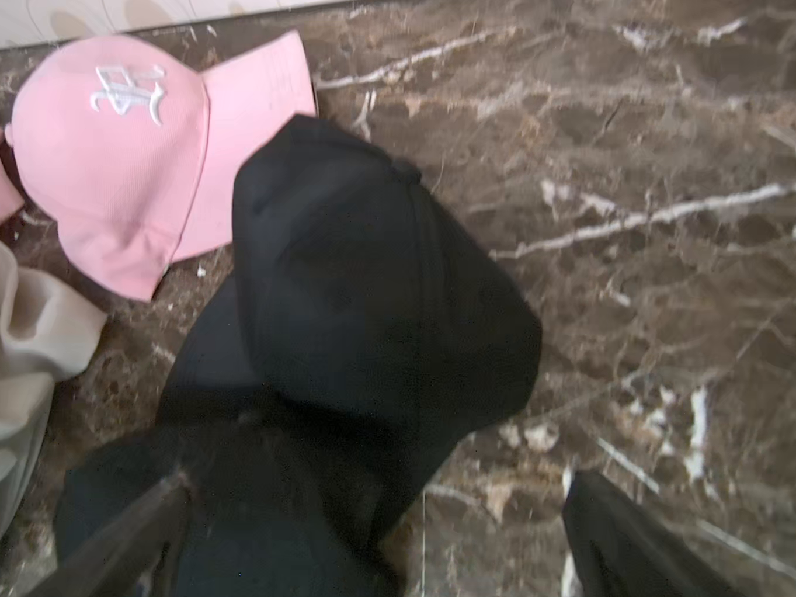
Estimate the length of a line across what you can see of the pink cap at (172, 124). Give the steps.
Physical size ≈ 20.1 cm
Edge pixels: (48, 213), (298, 35)
Apparent size = √((298 - 48)² + (213 - 35)²) = 307 px
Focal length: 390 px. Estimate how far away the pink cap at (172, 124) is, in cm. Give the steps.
Distance from the camera = focal length × physical size / apparent size = 390 × 20.1 / 307 = 25.5 cm
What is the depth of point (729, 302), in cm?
20.2
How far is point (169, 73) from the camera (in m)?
0.273
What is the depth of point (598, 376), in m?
0.205
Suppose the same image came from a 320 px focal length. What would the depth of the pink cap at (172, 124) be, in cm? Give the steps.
Distance from the camera = focal length × physical size / apparent size = 320 × 20.1 / 307 = 21.0 cm
